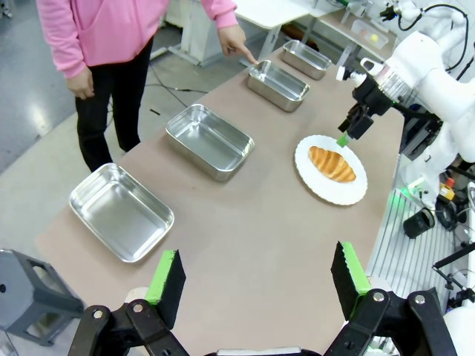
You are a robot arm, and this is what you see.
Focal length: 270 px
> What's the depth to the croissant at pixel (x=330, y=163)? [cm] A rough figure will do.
Estimated at 68 cm.
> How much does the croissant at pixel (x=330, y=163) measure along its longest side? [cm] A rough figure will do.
I'd put the croissant at pixel (x=330, y=163) at 13 cm.
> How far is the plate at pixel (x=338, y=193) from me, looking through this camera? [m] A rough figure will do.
I'd say 0.66 m.
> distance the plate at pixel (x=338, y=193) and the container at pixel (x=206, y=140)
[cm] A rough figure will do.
Somewhere around 36 cm.
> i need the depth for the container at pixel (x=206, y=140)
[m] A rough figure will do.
About 0.64 m from the camera.
